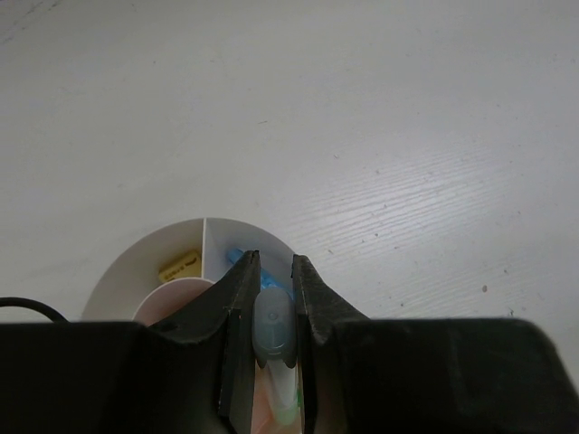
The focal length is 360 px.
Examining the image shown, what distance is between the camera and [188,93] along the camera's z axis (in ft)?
1.22

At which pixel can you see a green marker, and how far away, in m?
(273, 326), 0.107 m

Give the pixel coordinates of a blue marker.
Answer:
[237,258]

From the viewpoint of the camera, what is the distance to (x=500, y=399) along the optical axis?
0.097 ft

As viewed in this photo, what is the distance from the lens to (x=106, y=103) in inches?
14.62

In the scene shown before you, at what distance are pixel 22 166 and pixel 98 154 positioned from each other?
0.251 feet

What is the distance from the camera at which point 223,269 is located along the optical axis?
0.737 feet

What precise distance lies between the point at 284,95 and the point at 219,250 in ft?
0.69

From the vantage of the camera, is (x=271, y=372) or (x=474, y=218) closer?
(x=271, y=372)

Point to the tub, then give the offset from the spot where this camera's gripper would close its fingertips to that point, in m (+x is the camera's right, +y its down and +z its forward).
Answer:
[164,242], offset (-0.077, -0.003, 0.078)

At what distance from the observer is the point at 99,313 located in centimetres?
21.3

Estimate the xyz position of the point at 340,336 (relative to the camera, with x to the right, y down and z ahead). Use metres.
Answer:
(0.005, 0.011, 0.033)

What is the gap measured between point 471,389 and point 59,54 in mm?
505

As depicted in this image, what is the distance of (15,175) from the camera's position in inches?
13.61

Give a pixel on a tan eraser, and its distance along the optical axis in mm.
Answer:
(179, 266), 259 mm

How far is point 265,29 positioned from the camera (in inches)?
15.71

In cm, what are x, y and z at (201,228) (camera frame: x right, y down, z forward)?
(-5.7, 0.4, 22.3)

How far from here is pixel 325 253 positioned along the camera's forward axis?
1.008ft

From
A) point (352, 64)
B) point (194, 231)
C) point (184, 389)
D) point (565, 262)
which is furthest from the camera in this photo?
point (352, 64)

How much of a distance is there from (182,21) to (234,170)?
21.1cm
